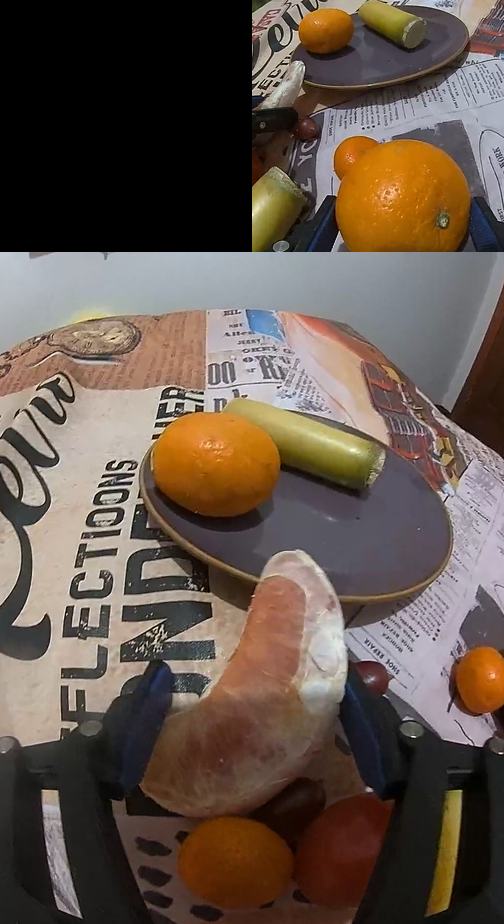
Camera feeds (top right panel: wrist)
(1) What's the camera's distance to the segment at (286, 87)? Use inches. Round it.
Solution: 7
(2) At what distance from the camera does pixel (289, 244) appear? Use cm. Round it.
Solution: 7
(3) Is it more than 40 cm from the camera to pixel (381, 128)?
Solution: No
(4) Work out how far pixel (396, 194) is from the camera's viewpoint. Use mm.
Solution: 85
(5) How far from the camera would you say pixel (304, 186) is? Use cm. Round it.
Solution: 16
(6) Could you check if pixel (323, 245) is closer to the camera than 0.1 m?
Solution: Yes
